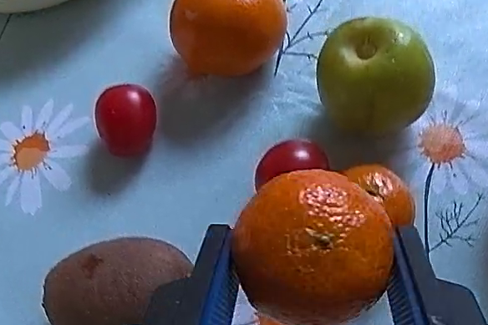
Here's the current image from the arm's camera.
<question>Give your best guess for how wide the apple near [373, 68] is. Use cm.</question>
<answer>5 cm.</answer>
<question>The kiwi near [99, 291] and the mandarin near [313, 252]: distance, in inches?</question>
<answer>4 in.</answer>
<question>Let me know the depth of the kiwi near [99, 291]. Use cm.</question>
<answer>17 cm.</answer>
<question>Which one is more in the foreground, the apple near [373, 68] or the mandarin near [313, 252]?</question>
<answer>The mandarin.</answer>
